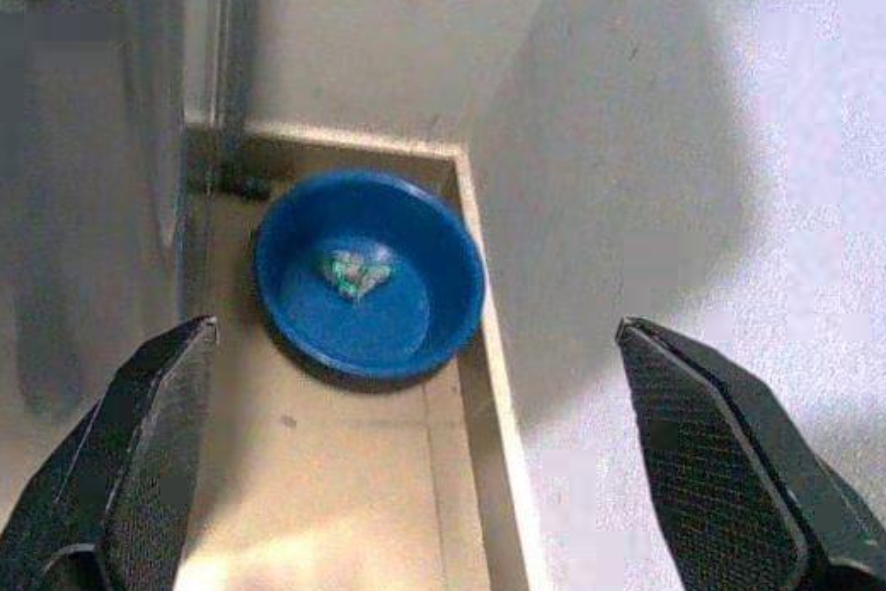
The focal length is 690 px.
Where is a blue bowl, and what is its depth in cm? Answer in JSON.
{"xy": [409, 326], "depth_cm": 84.6}
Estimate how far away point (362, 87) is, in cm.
83.0
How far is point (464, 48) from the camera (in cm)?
79.0
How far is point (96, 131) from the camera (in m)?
0.161
